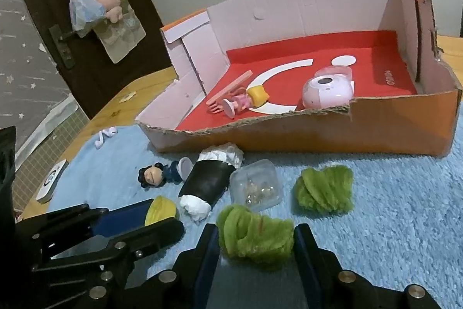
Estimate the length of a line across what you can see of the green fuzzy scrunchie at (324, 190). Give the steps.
Physical size ~ 3.4 cm
Edge pixels: (293, 192), (351, 188)
Size in pixels = sqrt((351 - 293)**2 + (192 - 188)**2) = 58 px
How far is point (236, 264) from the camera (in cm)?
13.6
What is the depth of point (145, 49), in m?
1.270
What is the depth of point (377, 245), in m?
0.115
